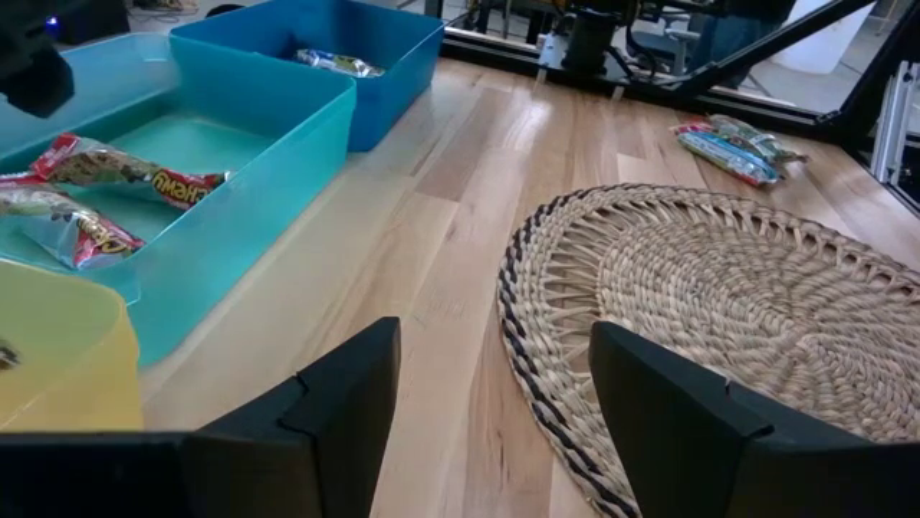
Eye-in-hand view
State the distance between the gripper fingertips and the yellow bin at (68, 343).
around 173mm

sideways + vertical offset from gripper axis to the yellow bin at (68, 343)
left: 160mm / down: 33mm

